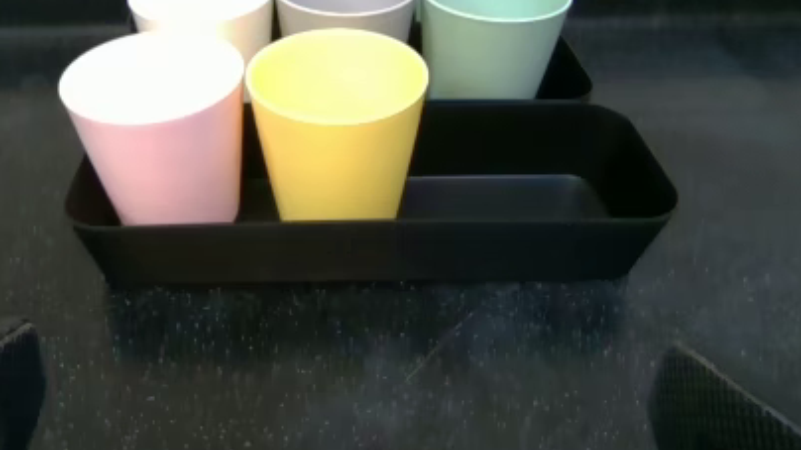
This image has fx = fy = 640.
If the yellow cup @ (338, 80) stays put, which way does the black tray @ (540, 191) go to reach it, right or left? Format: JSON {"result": "left"}
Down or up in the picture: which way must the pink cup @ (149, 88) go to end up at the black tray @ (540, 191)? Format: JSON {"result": "down"}
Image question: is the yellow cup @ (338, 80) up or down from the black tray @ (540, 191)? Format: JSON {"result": "up"}
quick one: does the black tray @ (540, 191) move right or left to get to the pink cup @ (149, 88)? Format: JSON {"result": "left"}
